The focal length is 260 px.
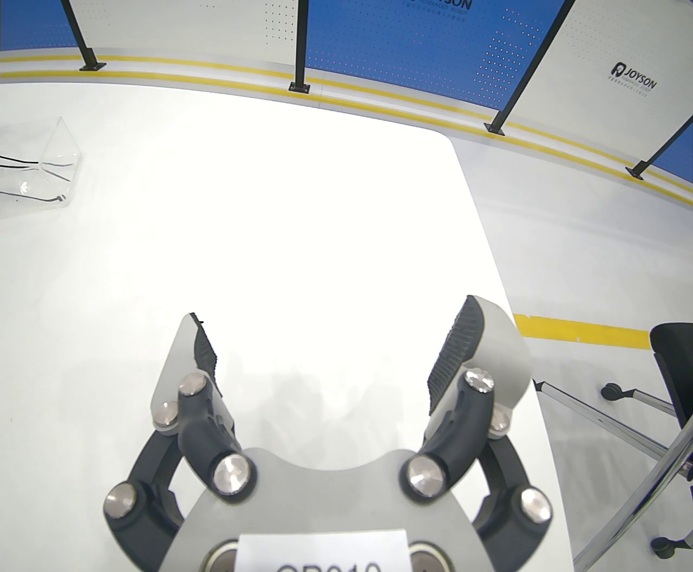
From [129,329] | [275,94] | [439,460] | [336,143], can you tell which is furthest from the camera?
[275,94]

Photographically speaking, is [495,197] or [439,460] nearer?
[439,460]

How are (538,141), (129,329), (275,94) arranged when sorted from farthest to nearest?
1. (538,141)
2. (275,94)
3. (129,329)

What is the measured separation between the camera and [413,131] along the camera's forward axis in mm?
412

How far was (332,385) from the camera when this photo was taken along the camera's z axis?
18.9cm

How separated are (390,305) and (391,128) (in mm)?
319

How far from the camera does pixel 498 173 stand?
1.617 m

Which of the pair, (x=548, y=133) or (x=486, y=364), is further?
(x=548, y=133)

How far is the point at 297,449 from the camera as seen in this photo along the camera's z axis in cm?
16.5

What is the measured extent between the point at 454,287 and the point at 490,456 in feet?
0.633

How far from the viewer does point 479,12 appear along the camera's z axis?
1314mm

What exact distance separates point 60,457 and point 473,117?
2.450 meters

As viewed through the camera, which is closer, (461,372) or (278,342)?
(461,372)

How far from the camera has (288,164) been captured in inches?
12.68

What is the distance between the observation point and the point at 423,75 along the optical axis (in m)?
1.563

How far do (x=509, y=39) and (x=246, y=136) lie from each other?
6.611 feet

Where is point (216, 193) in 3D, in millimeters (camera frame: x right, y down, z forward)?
(-132, -94, 281)

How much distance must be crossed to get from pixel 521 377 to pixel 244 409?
16.4 cm

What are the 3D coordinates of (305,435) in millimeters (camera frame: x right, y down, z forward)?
(-22, 102, 170)

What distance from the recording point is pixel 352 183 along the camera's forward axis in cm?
31.8

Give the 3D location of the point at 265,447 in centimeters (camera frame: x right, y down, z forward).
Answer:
(-4.6, 10.7, 16.3)

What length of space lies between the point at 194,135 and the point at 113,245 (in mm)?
191

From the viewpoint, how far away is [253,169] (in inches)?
12.18
